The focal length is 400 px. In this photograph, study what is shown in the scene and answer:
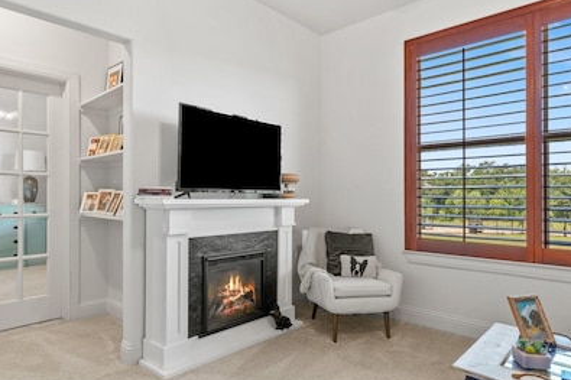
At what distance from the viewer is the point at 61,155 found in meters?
3.43

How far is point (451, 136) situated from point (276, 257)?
1739 mm

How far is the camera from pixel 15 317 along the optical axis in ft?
10.3

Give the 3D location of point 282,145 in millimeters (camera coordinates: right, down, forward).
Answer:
(-31, -411, 3678)

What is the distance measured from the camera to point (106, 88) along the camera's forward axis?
142 inches

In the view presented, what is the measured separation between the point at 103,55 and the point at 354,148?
97.6 inches

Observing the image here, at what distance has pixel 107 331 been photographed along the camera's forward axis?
10.3 feet

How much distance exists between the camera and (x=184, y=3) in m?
2.91

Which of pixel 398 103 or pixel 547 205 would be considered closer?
pixel 547 205

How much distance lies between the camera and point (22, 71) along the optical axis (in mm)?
3119

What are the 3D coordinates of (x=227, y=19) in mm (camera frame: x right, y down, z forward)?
(-471, -1373, 3222)

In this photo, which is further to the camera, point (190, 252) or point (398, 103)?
point (398, 103)

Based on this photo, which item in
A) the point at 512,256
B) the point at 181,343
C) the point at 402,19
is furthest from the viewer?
the point at 402,19

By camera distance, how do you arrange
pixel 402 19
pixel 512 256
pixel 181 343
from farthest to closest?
pixel 402 19, pixel 512 256, pixel 181 343

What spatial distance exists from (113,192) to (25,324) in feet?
4.33

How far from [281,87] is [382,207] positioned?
4.72ft

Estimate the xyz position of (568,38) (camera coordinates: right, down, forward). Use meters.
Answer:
(1.92, -1.03, 2.76)

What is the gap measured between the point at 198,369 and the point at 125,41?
2.18 meters

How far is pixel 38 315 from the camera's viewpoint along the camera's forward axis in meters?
3.26

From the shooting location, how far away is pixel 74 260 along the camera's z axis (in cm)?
340

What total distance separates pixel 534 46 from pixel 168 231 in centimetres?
285

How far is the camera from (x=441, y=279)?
10.7 feet

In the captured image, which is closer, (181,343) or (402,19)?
(181,343)
